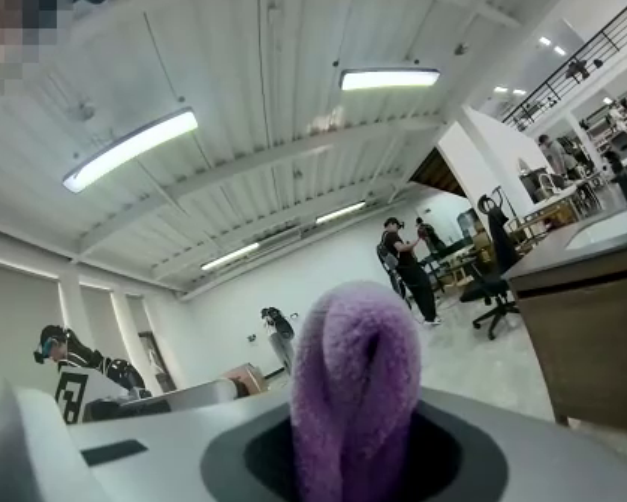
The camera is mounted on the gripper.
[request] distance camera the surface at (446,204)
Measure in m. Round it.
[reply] Roughly 4.98 metres
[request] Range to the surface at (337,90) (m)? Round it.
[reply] Roughly 2.22 metres
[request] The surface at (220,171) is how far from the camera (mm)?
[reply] Roughly 2590 millimetres
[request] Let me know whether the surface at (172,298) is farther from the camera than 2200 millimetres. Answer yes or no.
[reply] Yes
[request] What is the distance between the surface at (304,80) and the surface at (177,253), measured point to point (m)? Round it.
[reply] Roughly 3.55 metres
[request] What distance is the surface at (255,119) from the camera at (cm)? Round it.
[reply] Roughly 220 centimetres
